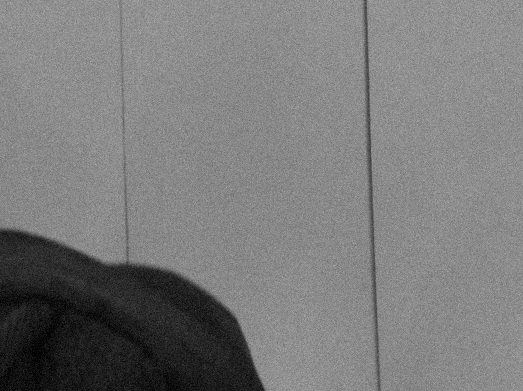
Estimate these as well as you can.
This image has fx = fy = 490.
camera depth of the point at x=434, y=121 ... 17.9 inches.
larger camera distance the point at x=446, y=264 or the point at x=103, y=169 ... The point at x=103, y=169.
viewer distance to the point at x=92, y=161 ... 28.2 inches.
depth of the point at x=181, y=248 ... 24.3 inches.
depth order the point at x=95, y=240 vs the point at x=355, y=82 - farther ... The point at x=95, y=240.
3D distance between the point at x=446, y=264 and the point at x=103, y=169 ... 18.7 inches.
